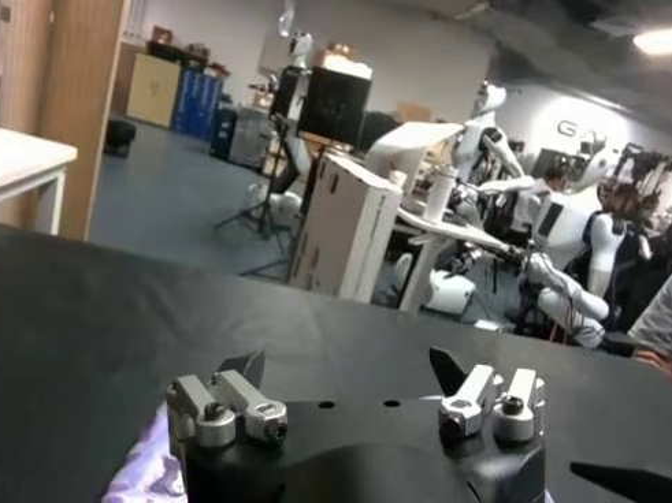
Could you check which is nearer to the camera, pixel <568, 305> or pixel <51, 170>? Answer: pixel <51, 170>
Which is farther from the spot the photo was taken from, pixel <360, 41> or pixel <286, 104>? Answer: pixel <360, 41>
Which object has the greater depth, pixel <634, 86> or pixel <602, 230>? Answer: pixel <634, 86>
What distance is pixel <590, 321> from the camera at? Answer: 2.04 m
